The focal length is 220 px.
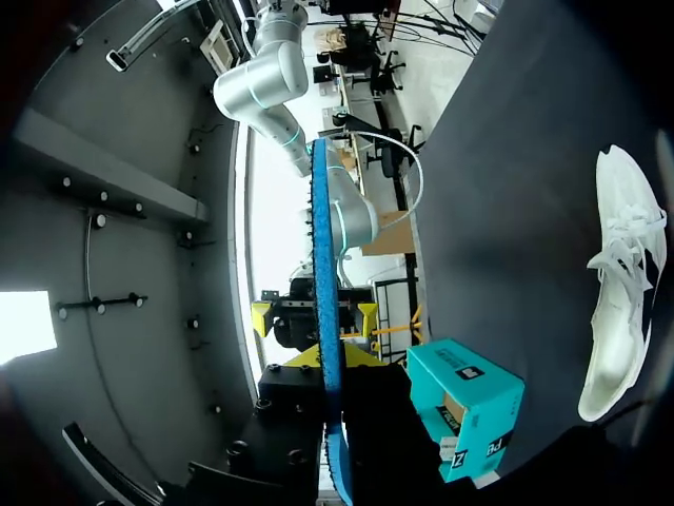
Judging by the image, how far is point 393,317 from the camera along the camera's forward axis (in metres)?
3.19

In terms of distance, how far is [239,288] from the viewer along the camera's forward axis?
9.482 feet

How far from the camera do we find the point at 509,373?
319 millimetres

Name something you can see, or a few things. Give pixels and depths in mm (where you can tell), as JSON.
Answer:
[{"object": "insole", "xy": [323, 265], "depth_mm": 70}, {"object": "sneaker", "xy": [621, 286]}]

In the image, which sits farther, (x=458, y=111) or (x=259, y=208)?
(x=259, y=208)

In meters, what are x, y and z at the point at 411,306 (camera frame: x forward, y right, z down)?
(3.170, 1.150, 0.718)

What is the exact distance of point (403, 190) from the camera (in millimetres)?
3062

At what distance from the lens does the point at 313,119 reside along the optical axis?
11.119 ft

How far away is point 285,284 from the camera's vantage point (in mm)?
3240

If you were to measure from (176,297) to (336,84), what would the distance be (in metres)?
4.54

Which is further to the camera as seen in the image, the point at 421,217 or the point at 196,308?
the point at 196,308

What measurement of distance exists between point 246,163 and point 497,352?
150.63 inches

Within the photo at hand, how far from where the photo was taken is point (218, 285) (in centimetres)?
295.1

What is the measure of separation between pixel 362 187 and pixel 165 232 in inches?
105.16

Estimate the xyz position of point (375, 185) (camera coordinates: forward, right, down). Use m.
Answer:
(3.124, 0.597, -1.085)

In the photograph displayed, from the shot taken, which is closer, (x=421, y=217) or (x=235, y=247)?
(x=421, y=217)

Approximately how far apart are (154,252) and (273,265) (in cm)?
176.8

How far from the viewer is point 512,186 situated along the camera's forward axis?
0.31m
